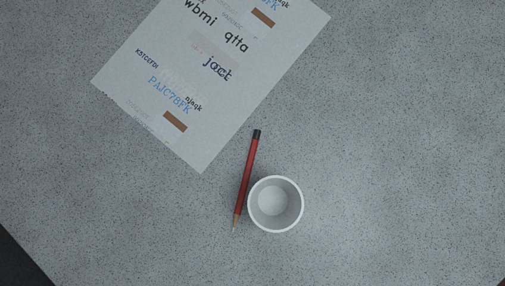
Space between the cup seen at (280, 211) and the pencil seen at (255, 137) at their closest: 1.4 centimeters
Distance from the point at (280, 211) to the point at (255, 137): 10.8 centimeters
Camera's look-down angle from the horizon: 85°
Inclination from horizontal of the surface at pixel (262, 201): 0°
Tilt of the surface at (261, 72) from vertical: 90°
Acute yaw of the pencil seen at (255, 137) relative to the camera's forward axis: 17°
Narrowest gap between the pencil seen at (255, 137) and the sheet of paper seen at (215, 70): 1.9 centimeters
